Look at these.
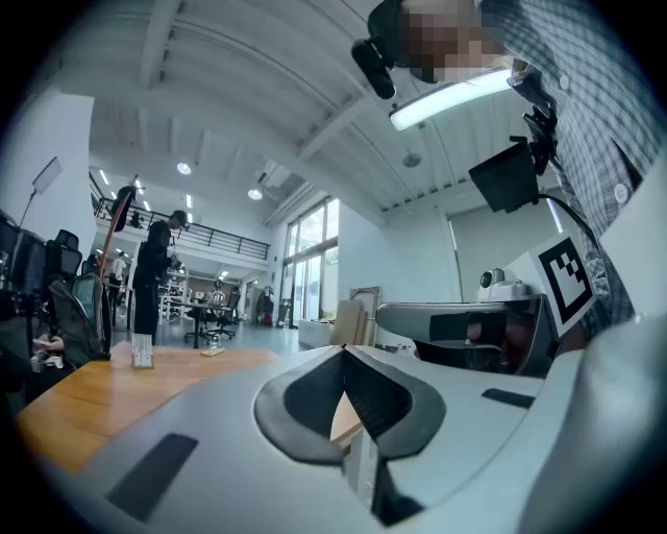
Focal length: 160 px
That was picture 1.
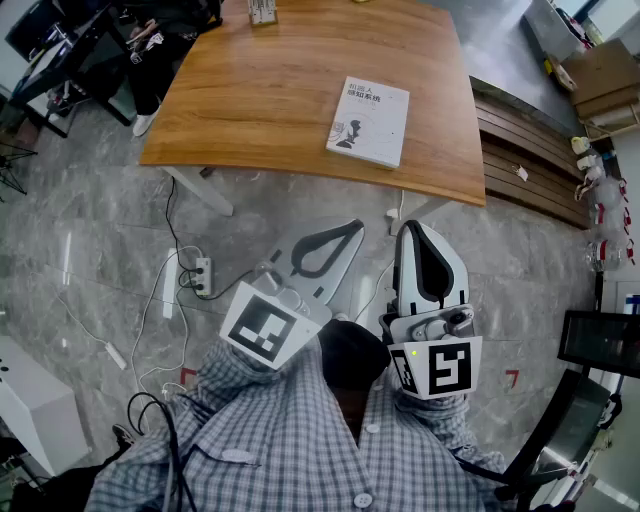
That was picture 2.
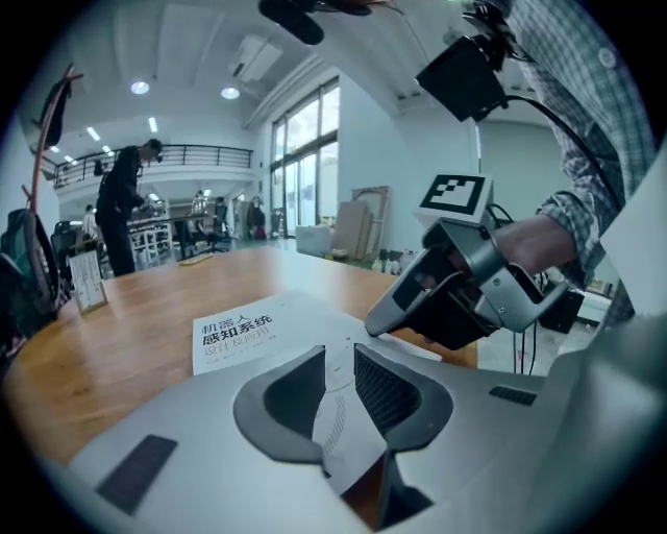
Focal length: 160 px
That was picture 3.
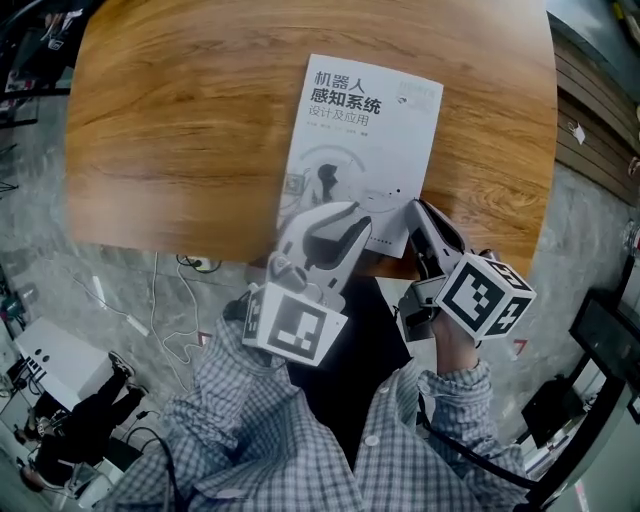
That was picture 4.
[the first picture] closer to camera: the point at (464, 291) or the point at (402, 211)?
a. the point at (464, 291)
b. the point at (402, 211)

a. the point at (464, 291)

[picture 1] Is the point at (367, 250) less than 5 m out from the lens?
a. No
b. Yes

b. Yes

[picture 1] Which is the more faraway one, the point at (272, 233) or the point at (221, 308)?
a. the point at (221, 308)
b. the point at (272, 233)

b. the point at (272, 233)

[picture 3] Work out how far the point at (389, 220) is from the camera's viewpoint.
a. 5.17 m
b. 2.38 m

b. 2.38 m

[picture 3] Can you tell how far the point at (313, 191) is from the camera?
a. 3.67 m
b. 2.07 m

a. 3.67 m

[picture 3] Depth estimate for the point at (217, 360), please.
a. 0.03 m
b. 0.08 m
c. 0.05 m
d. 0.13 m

d. 0.13 m

